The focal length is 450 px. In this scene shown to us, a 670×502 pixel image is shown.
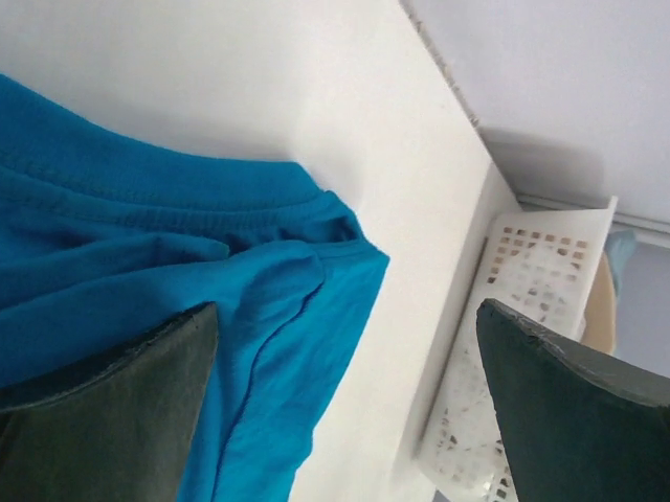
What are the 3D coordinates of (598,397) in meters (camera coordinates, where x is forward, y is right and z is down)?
(0.074, 0.044, 0.025)

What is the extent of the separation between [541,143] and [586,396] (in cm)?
34.3

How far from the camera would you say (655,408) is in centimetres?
6.0

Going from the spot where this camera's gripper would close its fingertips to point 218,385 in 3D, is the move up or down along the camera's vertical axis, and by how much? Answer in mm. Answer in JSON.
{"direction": "down", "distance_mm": 28}

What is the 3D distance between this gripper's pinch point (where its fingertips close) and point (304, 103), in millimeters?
74

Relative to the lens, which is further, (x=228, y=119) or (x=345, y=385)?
(x=345, y=385)

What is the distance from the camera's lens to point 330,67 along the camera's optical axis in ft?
0.555

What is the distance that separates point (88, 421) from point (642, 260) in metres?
0.680

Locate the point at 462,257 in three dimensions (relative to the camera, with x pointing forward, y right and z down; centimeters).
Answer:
(40.4, 11.5, 0.6)

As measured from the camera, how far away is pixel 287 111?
0.155 meters

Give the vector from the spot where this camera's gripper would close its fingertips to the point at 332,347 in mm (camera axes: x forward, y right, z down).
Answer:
(54, -4, 24)

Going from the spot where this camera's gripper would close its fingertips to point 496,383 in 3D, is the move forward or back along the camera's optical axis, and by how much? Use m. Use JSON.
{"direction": "back", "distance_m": 0.023}

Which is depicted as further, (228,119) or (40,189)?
(228,119)

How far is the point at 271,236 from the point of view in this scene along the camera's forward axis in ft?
0.534

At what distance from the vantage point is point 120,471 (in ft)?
0.292

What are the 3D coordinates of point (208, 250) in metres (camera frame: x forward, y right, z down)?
(0.139, -0.038, 0.000)

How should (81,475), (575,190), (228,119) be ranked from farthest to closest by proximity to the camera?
(575,190), (228,119), (81,475)

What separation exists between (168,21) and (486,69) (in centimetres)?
22.0

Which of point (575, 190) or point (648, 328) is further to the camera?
point (648, 328)

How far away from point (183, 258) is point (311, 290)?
5.9cm

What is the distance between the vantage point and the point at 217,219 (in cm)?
14.1

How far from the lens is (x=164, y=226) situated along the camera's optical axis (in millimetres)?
127

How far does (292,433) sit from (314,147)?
123 mm

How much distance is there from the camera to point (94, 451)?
0.263 feet

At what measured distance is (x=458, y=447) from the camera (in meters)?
0.424

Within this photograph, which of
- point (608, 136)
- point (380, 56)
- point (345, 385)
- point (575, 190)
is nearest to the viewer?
point (380, 56)

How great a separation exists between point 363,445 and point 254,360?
0.185m
